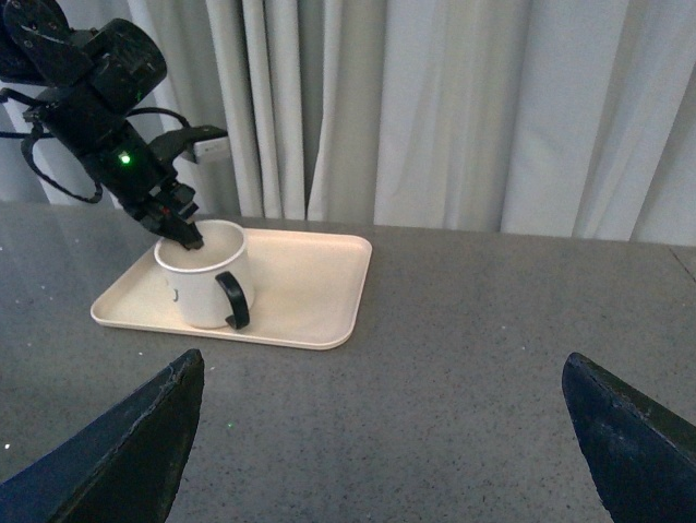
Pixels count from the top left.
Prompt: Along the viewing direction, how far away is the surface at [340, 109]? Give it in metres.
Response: 0.605 m.

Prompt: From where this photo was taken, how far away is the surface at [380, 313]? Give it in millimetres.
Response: 498 mm.

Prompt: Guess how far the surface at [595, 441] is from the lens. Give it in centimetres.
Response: 8.7 cm.

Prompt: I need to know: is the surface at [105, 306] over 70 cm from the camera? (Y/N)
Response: N.

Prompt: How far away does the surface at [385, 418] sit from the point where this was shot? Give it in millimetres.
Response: 374 mm.

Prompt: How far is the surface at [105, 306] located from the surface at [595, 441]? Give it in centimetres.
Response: 54.3 cm.

